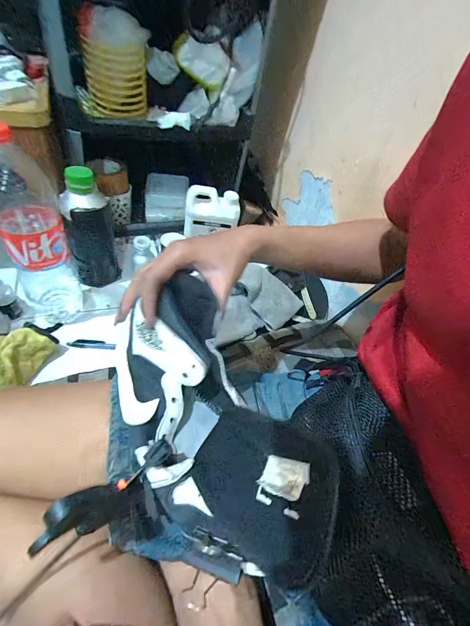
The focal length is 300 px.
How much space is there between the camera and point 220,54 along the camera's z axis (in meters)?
0.586

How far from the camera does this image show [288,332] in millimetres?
588

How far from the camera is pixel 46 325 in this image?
22.02 inches

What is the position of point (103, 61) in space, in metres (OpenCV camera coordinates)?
(-0.233, -0.446, 0.526)

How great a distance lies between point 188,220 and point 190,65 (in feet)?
0.968

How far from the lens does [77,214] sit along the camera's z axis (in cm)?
52.4

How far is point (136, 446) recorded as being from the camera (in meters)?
0.286

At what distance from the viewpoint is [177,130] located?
621 mm

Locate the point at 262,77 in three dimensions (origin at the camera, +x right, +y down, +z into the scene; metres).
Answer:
(0.063, -0.534, 0.672)

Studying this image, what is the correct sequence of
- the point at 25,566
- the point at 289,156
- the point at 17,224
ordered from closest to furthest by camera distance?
the point at 25,566
the point at 17,224
the point at 289,156

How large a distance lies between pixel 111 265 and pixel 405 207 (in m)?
0.556

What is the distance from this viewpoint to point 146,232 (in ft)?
2.510

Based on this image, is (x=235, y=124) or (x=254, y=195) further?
(x=254, y=195)

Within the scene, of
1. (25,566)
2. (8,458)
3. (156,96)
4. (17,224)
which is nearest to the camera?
(25,566)

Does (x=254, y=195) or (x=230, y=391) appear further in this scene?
(x=254, y=195)

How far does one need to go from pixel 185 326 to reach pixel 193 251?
7.8 centimetres

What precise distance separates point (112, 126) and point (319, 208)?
0.464 metres

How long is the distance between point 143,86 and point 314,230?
0.498 meters

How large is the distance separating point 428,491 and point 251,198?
757 millimetres

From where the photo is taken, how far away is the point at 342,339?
1.936ft

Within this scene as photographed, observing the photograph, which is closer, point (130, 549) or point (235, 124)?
point (130, 549)

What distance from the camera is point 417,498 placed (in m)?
0.230

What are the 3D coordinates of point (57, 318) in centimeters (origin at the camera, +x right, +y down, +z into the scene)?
(-33.7, 1.1, 56.4)
